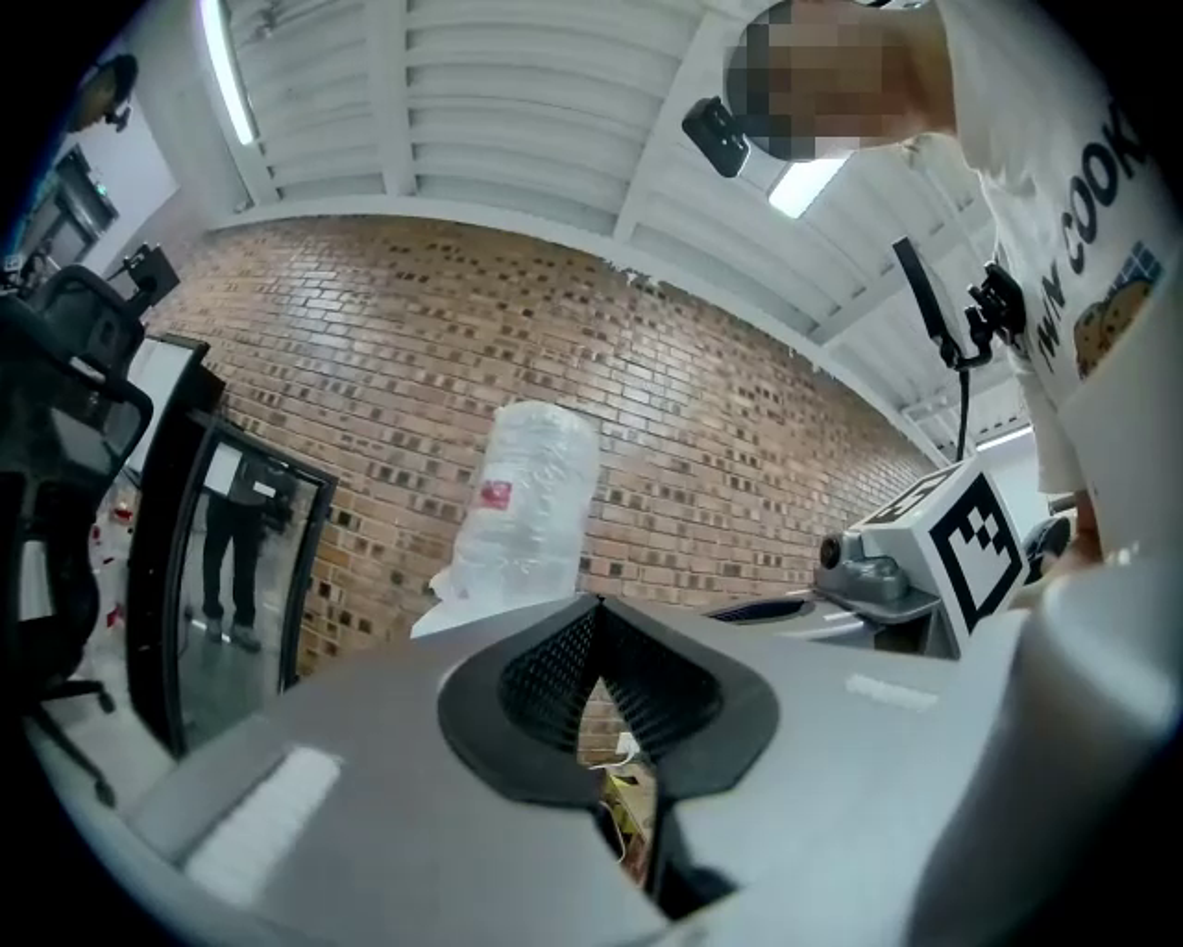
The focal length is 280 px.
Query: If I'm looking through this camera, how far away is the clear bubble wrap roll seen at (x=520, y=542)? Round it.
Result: about 19 inches
